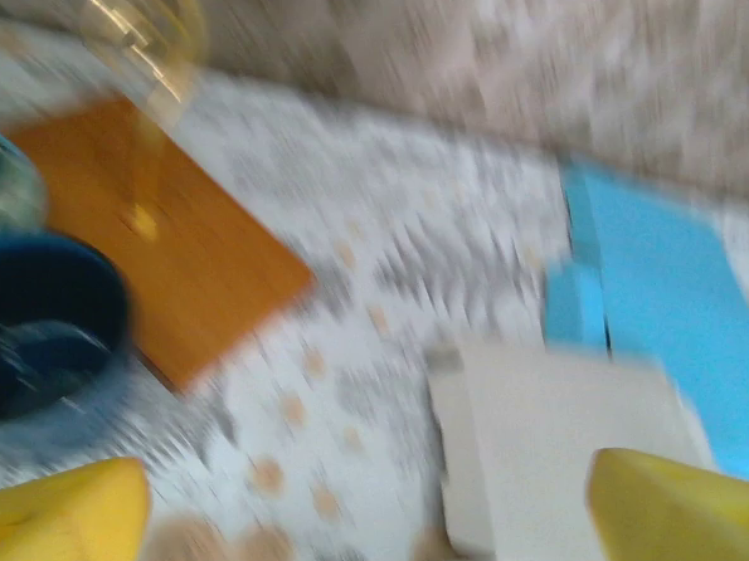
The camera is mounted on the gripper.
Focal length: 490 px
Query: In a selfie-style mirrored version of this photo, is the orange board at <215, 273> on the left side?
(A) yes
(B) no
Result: B
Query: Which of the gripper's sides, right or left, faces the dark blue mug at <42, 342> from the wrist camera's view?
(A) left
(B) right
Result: A
